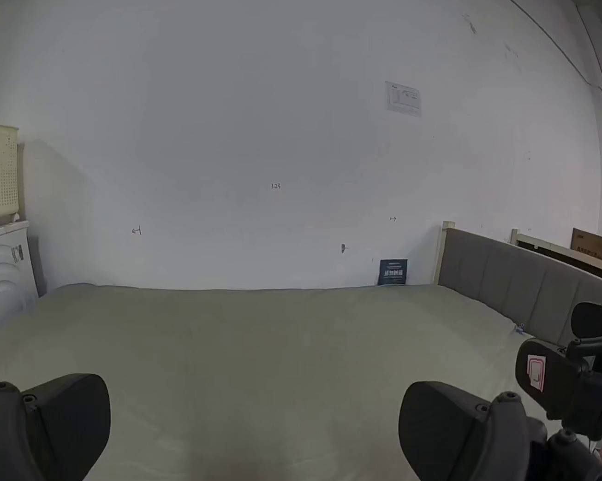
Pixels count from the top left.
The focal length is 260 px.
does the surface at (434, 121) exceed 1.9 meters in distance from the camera nope
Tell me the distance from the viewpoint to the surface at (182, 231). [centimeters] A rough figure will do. 107 centimeters
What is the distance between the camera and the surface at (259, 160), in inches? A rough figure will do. 43 inches
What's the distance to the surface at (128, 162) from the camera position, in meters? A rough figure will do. 0.96 meters
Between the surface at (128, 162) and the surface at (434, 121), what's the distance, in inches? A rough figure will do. 62 inches
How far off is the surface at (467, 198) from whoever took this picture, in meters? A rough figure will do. 1.39 meters
